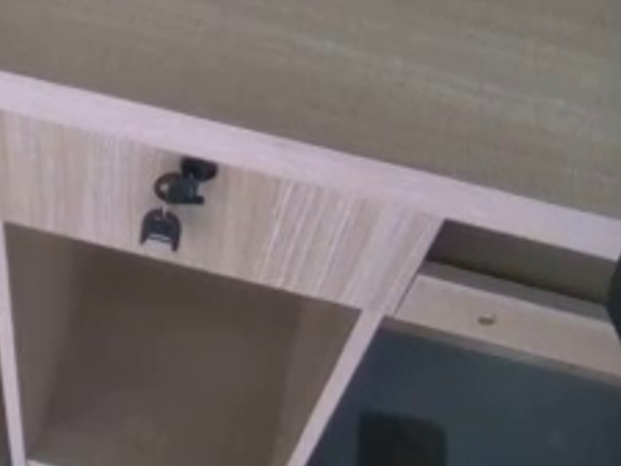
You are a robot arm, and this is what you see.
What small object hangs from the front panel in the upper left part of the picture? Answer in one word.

Key

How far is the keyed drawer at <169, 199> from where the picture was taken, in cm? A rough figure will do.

52

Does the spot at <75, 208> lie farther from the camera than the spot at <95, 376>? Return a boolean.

false

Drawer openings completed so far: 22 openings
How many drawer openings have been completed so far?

22 openings

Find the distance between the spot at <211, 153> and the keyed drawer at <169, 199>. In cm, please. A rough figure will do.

4

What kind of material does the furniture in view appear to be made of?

Light wood or wood-look board

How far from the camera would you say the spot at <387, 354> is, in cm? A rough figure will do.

130

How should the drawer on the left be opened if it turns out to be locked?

Turn the key gently to unlock it, then pull the drawer out slowly without forcing it.

